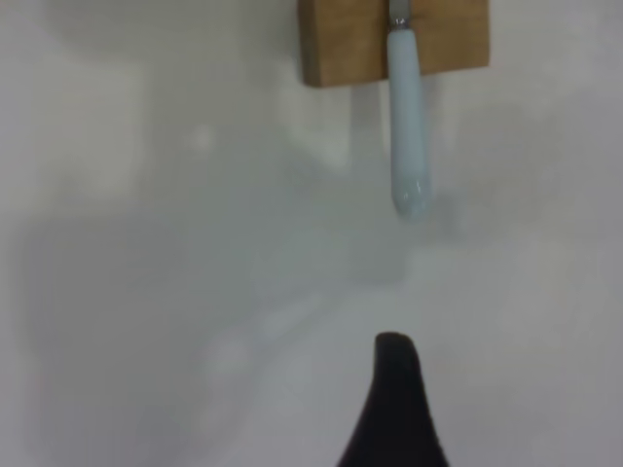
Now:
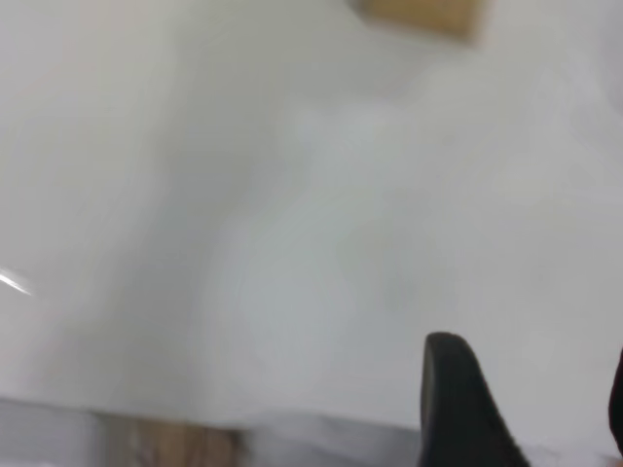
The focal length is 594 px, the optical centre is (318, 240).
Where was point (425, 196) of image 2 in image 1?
[472, 263]
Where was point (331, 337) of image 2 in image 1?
out of view
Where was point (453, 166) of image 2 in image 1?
[494, 213]
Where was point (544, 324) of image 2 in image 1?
out of view
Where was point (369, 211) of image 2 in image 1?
[406, 310]
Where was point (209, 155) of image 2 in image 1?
[165, 316]
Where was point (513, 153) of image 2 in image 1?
[564, 168]
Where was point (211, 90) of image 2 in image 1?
[138, 229]
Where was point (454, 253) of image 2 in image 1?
[535, 323]
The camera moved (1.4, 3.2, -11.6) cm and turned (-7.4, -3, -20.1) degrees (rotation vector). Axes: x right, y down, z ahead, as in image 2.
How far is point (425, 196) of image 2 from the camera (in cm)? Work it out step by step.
In image 1: (472, 263)
Lens distortion: small
Corrected for the turn = (472, 263) rotated by (7.4, 3, 20.1) degrees = (500, 245)
Parallax in x = 500 - 425 = 75 px
Pixels from centre = 500 - 318 = 182 px
Depth = (focal length * move right - pixels from centre * move ahead) / parallax = (594 * 1.4 - 182 * (-11.6)) / 75 = (831.6 - (-2111.2)) / 75 = 2942.8 / 75 = 39.2 cm
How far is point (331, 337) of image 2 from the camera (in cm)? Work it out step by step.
In image 1: out of view, so can't triangulate
Estimated depth ~ 43.4 cm
